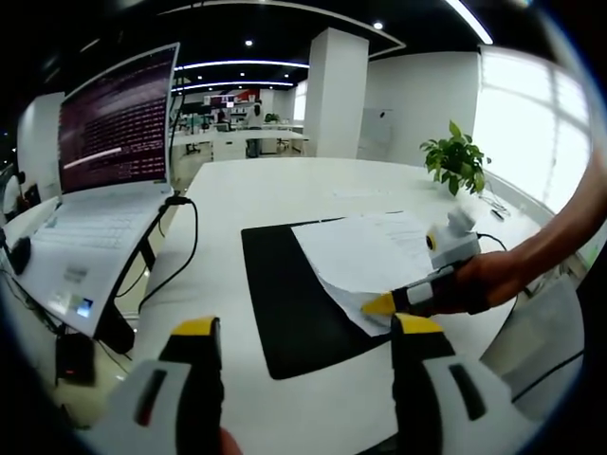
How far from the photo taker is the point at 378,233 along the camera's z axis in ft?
1.441

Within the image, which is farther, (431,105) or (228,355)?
(431,105)

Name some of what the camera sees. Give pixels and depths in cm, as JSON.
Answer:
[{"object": "page", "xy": [370, 251], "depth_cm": 38.4}, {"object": "potted plant", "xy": [457, 156], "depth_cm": 73.2}]

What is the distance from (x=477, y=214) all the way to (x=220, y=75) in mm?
7296

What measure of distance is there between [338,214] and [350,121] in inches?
111.31

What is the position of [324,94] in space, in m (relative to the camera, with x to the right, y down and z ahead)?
(0.268, -1.902, 2.388)

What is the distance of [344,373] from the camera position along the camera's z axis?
184mm

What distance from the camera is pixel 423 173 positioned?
1.233 metres

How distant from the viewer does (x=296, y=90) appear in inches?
234.46

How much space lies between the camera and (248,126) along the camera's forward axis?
3.975 m

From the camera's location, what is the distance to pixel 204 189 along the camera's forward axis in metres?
0.626

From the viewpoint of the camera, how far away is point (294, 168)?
0.900 meters

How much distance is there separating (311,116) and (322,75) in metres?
0.706

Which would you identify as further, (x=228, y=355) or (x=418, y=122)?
(x=418, y=122)

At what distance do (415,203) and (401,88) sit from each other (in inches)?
119.50

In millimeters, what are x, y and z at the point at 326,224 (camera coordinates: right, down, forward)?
(49, -8, 471)

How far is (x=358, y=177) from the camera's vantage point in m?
0.868

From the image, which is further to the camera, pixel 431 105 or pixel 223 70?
pixel 223 70
